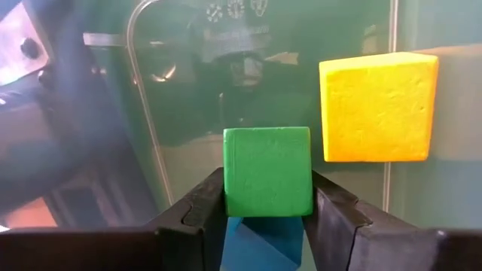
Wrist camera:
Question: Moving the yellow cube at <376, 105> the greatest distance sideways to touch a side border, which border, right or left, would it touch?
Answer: left

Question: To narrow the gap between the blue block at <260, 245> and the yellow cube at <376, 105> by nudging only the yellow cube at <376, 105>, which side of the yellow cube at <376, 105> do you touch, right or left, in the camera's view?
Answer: right

